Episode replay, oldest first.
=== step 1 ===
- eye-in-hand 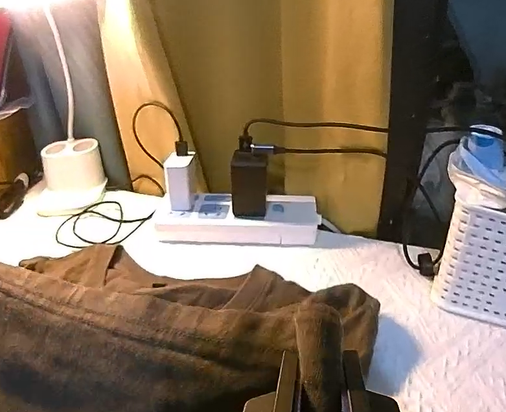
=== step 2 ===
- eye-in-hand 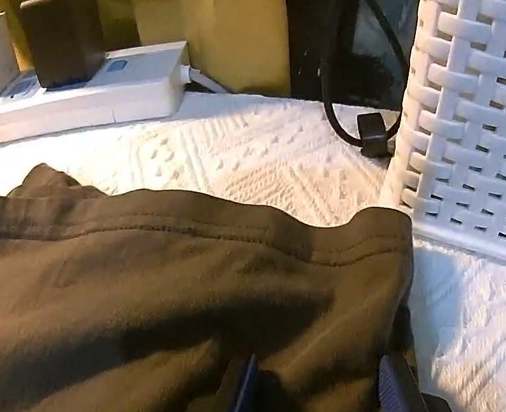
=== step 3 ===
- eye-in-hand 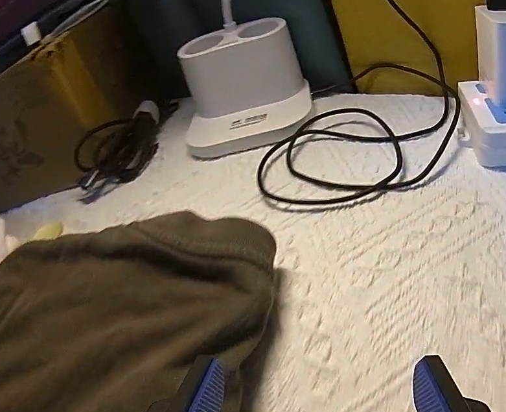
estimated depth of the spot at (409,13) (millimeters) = 241
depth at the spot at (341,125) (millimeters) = 276
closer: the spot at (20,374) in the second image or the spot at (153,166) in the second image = spot at (20,374) in the second image
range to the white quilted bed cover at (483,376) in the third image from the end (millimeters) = 259
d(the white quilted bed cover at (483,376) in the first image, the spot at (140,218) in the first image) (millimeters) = 418
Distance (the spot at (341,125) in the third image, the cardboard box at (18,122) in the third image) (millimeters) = 271
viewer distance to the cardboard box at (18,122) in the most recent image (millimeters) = 304
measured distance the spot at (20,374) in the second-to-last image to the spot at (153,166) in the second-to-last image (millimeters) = 124
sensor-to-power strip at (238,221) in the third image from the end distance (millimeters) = 435
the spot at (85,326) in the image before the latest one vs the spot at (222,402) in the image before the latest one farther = spot at (85,326) in the image before the latest one
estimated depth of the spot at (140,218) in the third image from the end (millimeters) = 492
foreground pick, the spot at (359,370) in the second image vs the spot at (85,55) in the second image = spot at (359,370) in the second image
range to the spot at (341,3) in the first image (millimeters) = 308
